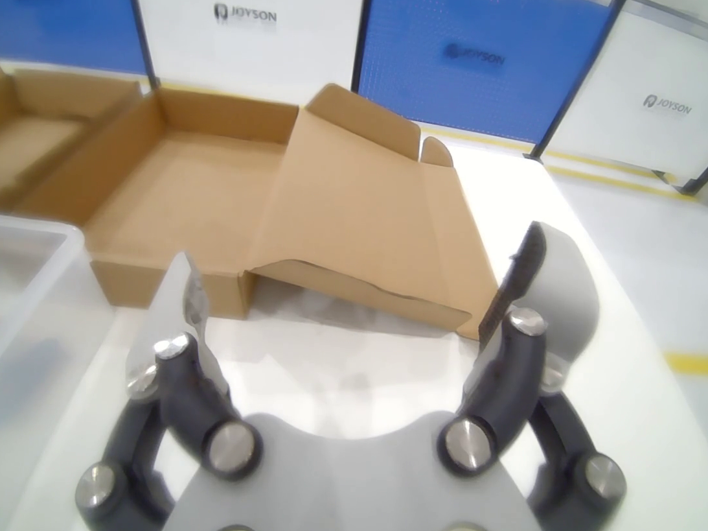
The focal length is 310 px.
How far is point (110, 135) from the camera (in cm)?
36.3
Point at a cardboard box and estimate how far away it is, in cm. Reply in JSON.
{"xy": [324, 197], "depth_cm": 34.2}
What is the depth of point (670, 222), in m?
2.25
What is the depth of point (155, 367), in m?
0.07
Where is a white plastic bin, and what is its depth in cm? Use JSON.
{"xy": [16, 256], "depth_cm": 22.5}
